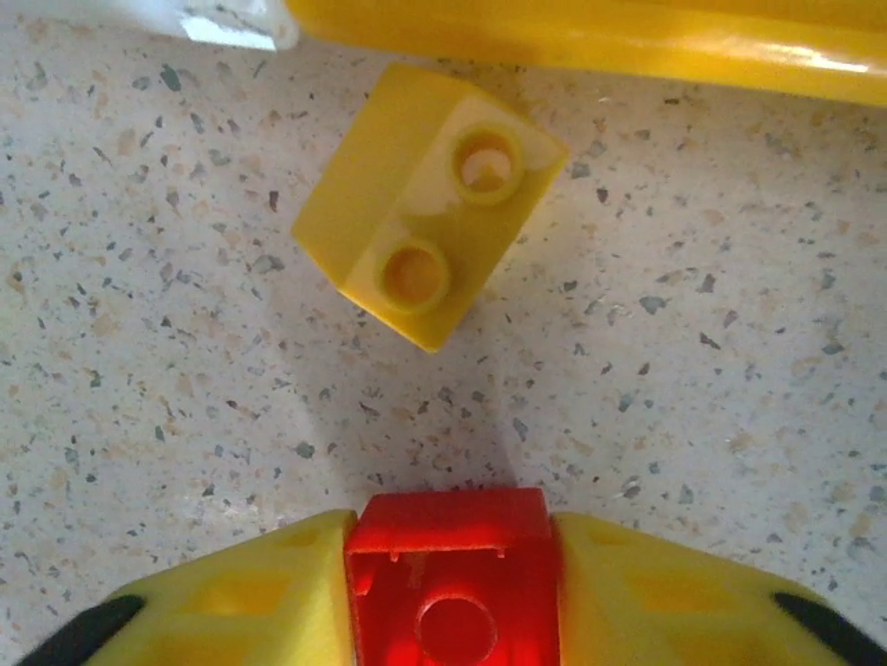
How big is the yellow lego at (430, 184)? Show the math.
Real span ~ 3.1 cm
Endpoints: (354, 300), (490, 94)
Span in pixels = sqrt((490 - 354)**2 + (300 - 94)**2) = 247 px
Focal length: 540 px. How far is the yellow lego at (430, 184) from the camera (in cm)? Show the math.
Depth = focal length * real span / span in pixels = 540 * 3.1 / 247 = 6.8 cm
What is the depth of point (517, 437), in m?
0.102
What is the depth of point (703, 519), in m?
0.100
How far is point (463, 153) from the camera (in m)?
0.067
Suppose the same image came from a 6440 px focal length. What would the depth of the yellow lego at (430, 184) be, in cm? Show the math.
Depth = focal length * real span / span in pixels = 6440 * 3.1 / 247 = 80.8 cm
